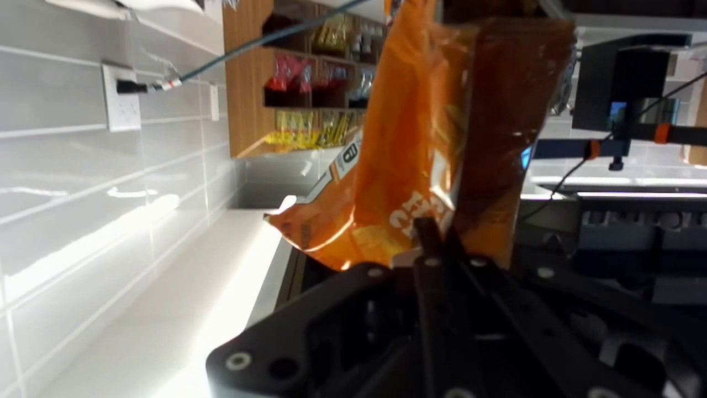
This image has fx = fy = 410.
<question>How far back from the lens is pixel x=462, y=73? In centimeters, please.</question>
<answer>Around 12.2 cm.</answer>
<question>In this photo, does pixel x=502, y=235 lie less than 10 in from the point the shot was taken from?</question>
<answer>Yes.</answer>
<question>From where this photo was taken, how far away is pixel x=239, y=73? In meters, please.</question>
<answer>Around 1.026 m.</answer>
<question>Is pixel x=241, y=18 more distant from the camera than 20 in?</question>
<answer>Yes.</answer>
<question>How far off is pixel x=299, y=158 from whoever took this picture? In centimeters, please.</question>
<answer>Around 190.1 cm.</answer>
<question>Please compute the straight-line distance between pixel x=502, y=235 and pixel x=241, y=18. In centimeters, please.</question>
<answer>Around 99.6 cm.</answer>
